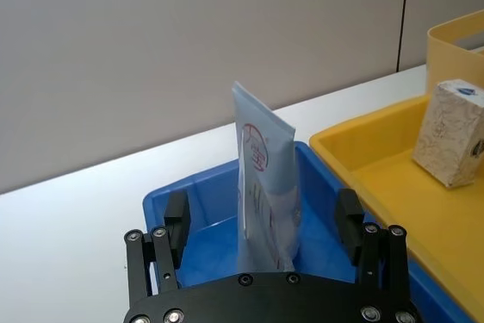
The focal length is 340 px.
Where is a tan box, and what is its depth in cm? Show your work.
Pixel: (464, 113)
Edges: (434, 175), (477, 87)
Apparent size = √((477 − 434)² + (175 − 87)²) = 98 px
Real size ≈ 10.1 cm
Distance = focal length × real size / apparent size = 340 × 10.1 / 98 = 35.0 cm
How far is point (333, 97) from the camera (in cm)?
57.1
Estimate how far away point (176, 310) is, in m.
0.109
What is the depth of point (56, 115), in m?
0.442
